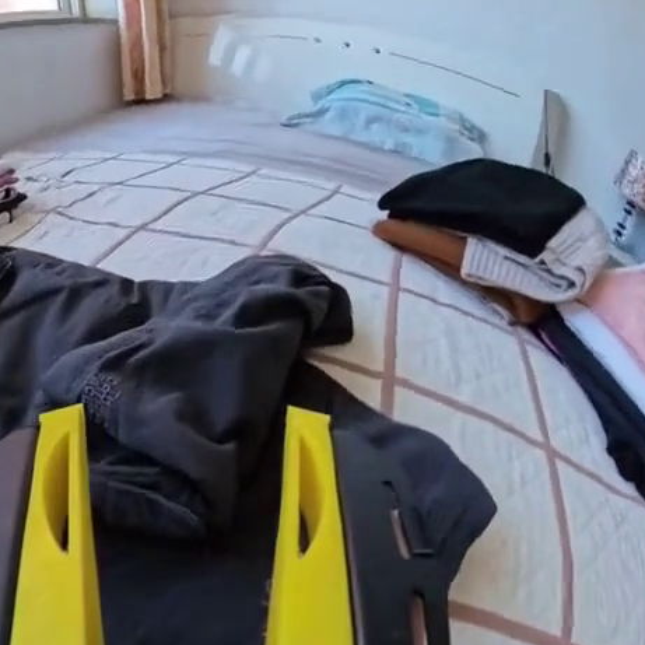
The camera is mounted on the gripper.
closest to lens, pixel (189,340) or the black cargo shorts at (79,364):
The black cargo shorts at (79,364).
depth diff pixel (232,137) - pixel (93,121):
-19.9 cm.
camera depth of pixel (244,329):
26.0 cm.
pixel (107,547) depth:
17.0 cm.
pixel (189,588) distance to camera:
16.9 cm.
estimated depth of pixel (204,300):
29.2 cm.
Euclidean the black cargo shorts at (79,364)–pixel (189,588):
14.9 cm.
